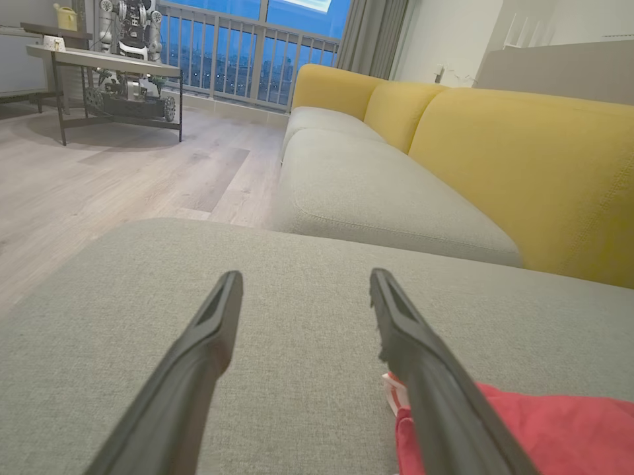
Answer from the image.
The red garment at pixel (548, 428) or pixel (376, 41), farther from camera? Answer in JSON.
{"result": "pixel (376, 41)"}
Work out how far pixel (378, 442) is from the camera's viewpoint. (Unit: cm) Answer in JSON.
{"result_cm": 22.2}
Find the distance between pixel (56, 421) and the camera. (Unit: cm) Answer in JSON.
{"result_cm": 19.4}
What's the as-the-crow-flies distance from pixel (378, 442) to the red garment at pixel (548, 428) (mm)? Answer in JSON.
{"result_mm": 108}
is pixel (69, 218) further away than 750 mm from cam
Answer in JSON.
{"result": true}
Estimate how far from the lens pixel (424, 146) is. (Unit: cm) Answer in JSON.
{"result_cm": 144.6}
